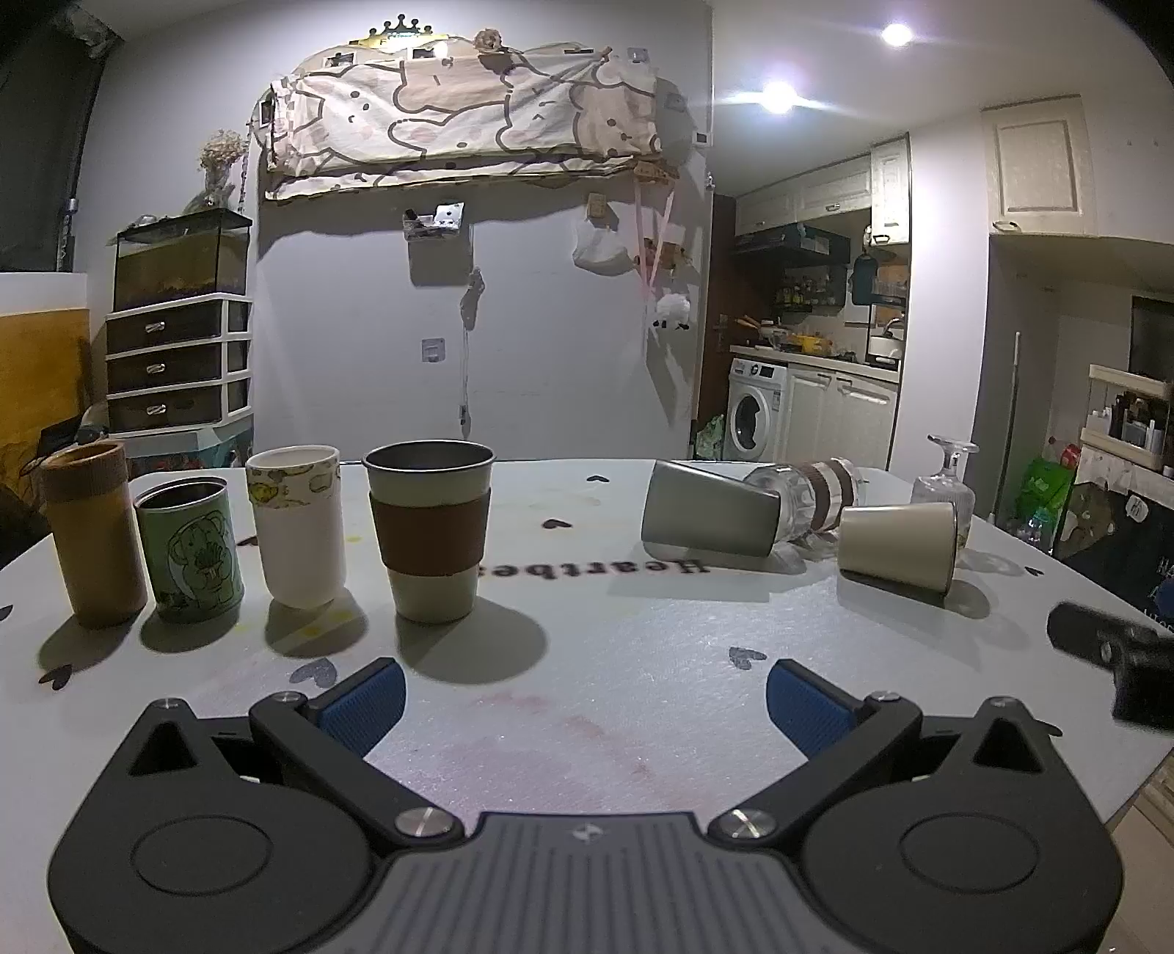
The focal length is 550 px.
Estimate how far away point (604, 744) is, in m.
0.238
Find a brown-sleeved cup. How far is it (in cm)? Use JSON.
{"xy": [430, 529], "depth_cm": 29.9}
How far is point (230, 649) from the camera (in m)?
0.274
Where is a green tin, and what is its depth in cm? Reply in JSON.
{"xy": [193, 551], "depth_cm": 28.1}
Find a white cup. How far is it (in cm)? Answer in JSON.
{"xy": [298, 529], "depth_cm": 29.8}
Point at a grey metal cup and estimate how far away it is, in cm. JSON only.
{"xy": [709, 518], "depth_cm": 44.5}
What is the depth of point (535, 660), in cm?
30.0
